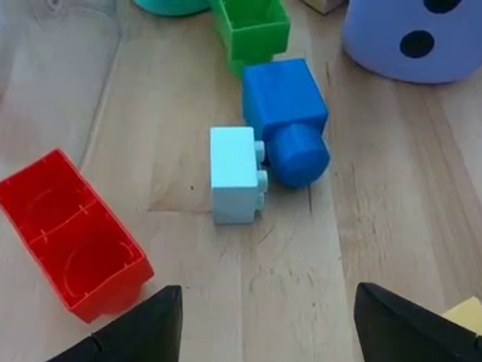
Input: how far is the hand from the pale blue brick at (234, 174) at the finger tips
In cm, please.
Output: 7.2
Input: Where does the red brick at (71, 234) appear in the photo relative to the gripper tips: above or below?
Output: above
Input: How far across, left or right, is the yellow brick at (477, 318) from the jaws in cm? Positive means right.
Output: +7.5
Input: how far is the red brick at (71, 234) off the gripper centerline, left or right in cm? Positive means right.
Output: -7.1
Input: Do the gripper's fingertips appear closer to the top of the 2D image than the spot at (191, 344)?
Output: yes
